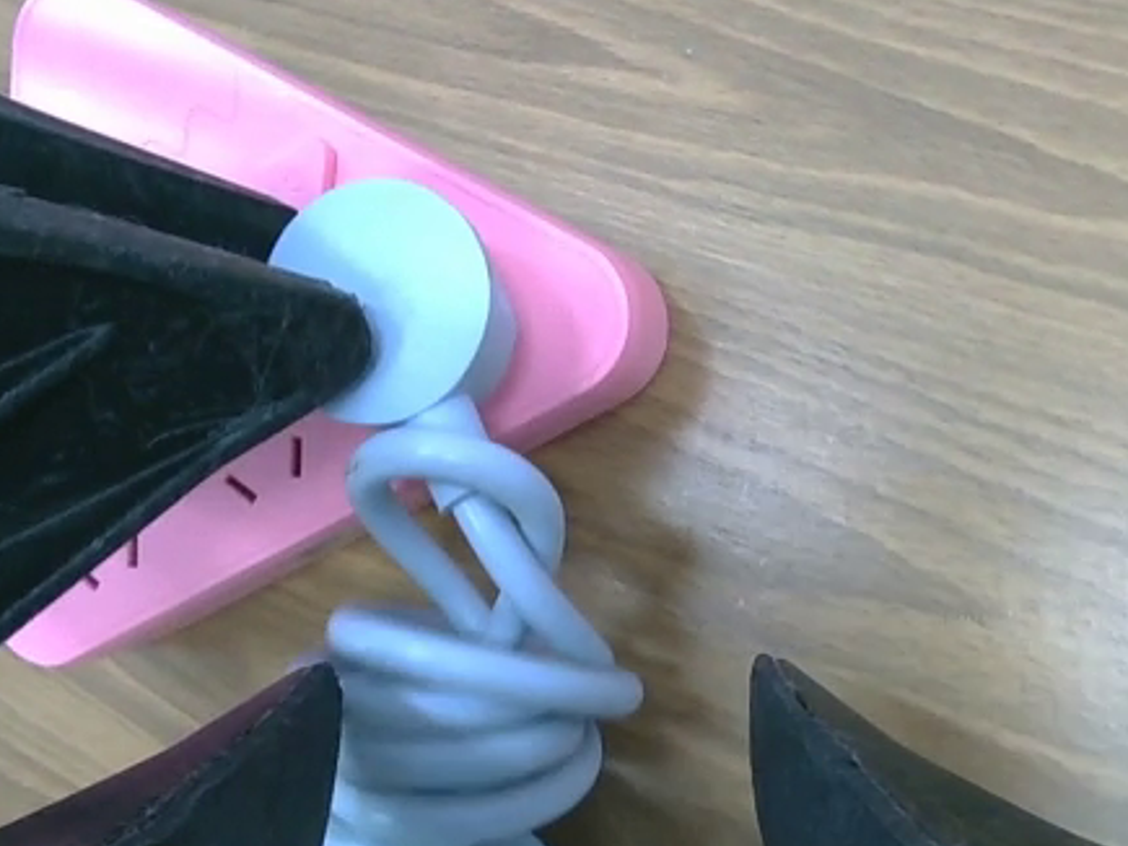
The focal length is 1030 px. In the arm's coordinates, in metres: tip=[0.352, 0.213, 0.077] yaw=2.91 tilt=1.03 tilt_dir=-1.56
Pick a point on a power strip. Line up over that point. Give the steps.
Power strip: at (115, 66)
Spot straight below the gripper: (553, 687)
Offset right in the image ≈ -0.081 m
Offset up in the image ≈ 0.112 m
Image right, in the arm's axes = (cos(yaw), sin(yaw)) = (cos(2.91), sin(2.91)) = (-0.973, 0.230)
Image up, in the arm's axes = (-sin(yaw), cos(yaw)) = (-0.230, -0.973)
Move = offset right × image right + offset up × image up = -0.081 × (-0.973, 0.230) + 0.112 × (-0.230, -0.973) = (0.053, -0.128) m
Goal = tip + move = (0.352, 0.213) + (0.053, -0.128) = (0.405, 0.085) m
Length of the move = √(0.053² + (-0.128)²) = 0.139 m
Lined up before moving (within 0.02 m)? 0.139 ≥ 0.02, so no
